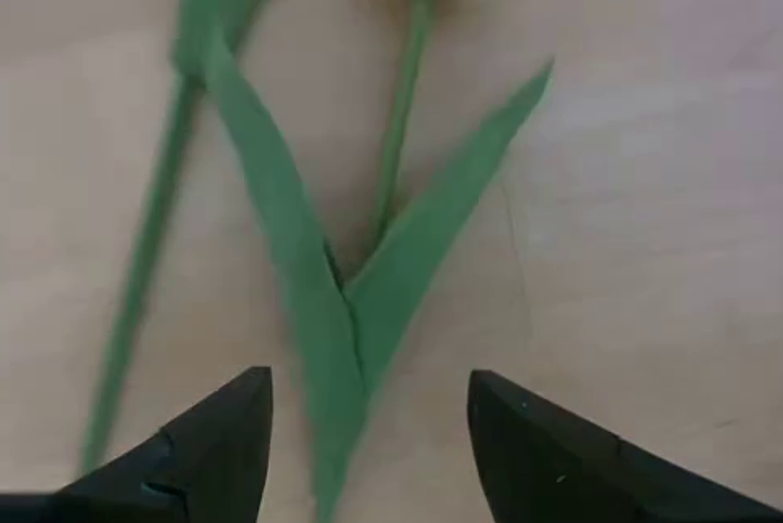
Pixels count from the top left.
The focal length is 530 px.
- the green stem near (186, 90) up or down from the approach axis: up
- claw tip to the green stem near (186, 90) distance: 0.080 m
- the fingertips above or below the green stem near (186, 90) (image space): below
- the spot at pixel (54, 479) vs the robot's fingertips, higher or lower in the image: lower
